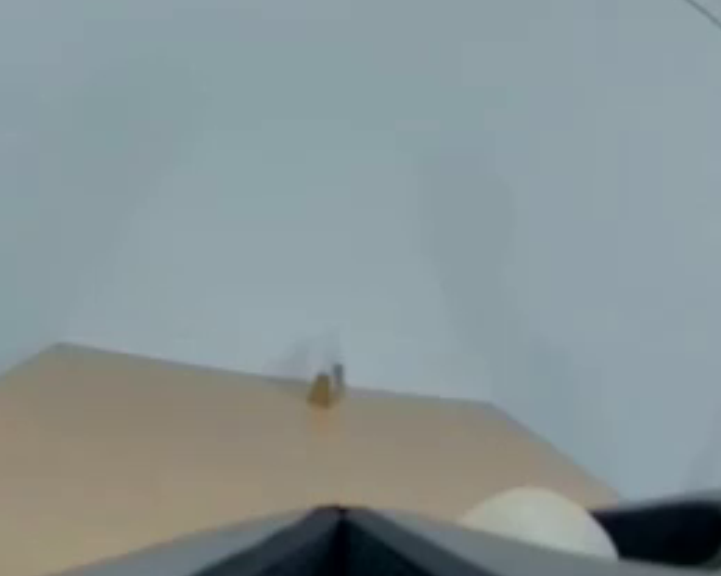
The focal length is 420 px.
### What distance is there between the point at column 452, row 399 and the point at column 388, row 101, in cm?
64.2

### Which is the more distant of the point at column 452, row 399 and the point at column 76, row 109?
point at column 452, row 399

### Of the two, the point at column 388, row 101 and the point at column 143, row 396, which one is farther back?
point at column 388, row 101

